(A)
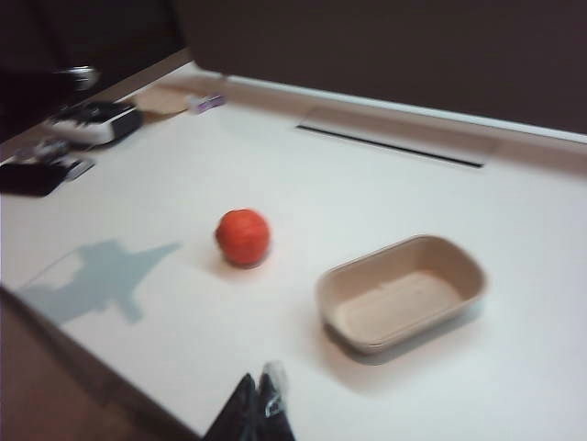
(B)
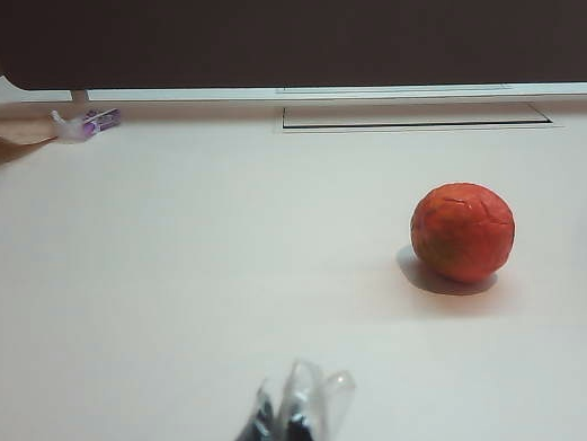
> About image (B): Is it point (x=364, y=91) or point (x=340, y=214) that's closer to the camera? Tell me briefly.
Point (x=340, y=214).
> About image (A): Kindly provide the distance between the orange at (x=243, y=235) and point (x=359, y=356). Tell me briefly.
It comes to 20.7 cm.
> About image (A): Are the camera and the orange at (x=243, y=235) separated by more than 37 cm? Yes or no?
yes
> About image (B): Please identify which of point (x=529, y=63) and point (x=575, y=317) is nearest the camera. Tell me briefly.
point (x=575, y=317)
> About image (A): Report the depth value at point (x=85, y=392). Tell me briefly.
Estimated at 132.8 cm.
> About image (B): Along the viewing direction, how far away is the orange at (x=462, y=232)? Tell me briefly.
That's 34.7 cm.
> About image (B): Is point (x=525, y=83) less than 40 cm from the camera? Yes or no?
no
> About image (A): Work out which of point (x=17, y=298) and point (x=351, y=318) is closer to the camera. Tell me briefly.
The nearer one is point (x=351, y=318).
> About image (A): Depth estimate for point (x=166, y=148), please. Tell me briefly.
Estimated at 85.7 cm.
